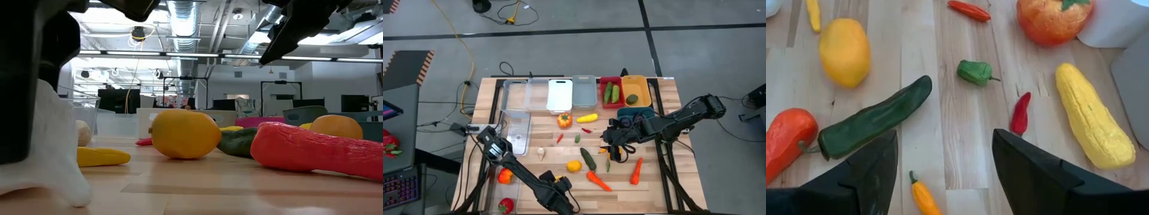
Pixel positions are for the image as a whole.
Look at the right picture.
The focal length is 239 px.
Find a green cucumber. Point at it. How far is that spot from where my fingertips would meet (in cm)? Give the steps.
Where the fingertips would meet: pixel (946, 140), depth ≈ 10.9 cm
Green cucumber: pixel (875, 118), depth ≈ 23.2 cm
Forward = object depth − fingertip depth = 23.2 − 10.9 = 12.3 cm
Right of the fingertips ≈ -5.7 cm
Down from the fingertips ≈ 0.0 cm
Straight-line distance = √(forward² + right² + down²) = √(12.3² + (-5.7)² + 0.0²) = 13.6 cm
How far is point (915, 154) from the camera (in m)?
0.251
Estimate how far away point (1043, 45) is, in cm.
29.1
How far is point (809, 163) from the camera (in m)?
0.243
